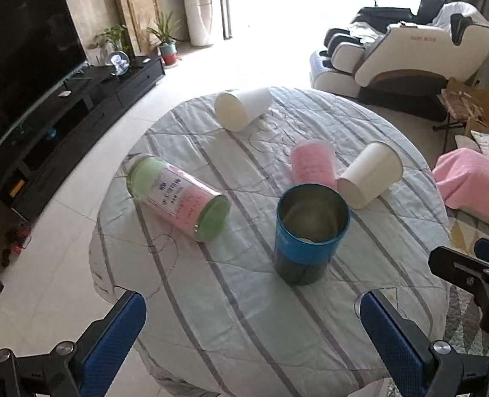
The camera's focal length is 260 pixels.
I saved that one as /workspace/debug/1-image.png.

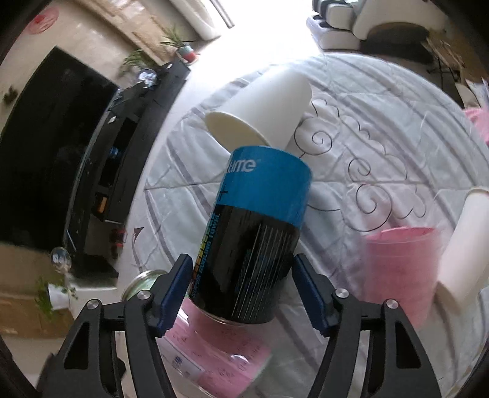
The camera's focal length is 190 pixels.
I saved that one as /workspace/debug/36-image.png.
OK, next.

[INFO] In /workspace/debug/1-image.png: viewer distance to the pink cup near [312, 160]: 0.33m.
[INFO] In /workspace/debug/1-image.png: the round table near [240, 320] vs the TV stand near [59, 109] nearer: The round table.
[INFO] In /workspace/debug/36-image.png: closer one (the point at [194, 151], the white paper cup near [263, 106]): The white paper cup near [263, 106].
